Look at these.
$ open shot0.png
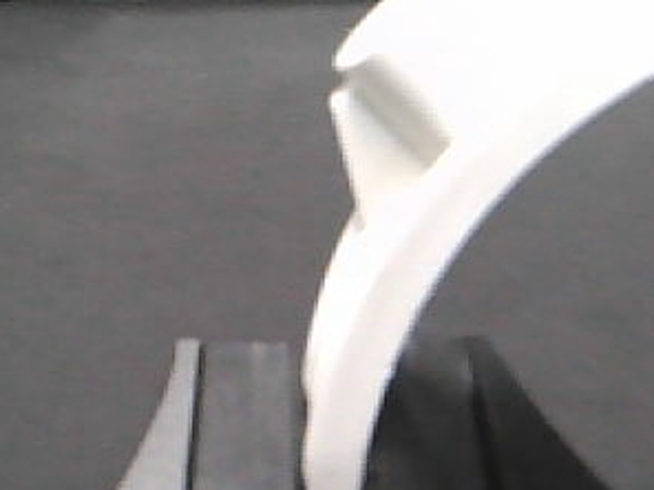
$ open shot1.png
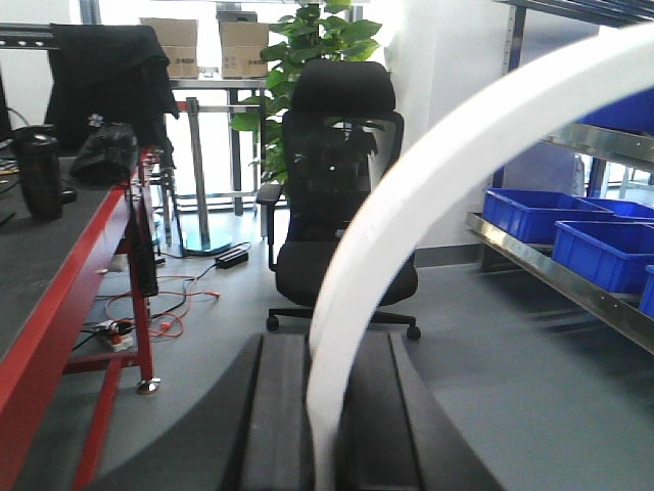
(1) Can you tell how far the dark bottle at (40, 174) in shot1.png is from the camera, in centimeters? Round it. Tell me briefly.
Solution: Roughly 108 cm.
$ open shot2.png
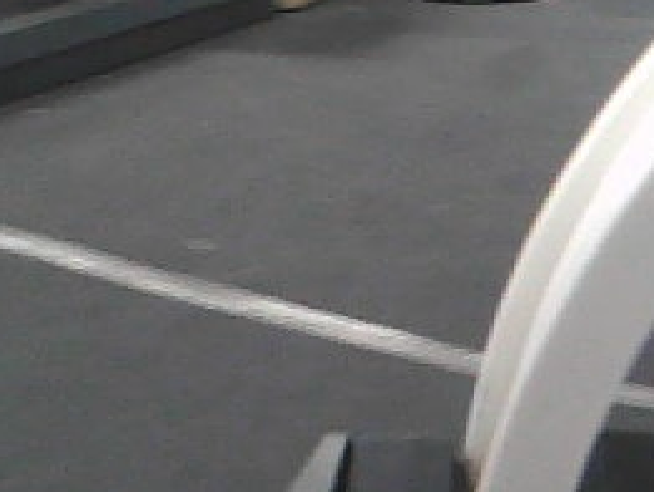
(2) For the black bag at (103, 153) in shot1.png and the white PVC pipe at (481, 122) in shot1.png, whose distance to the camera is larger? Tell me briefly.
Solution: The black bag sits farther back.
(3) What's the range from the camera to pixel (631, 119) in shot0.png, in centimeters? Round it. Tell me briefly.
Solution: 82 cm or so.
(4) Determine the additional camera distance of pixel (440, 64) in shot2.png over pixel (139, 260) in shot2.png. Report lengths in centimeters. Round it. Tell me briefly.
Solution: About 49 cm further away.
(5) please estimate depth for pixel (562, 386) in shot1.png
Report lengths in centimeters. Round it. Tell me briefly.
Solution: Around 176 cm.
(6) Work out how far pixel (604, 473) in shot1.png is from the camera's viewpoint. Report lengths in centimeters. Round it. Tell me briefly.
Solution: Around 142 cm.
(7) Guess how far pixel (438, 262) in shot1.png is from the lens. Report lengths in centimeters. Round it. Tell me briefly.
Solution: 260 cm or so.
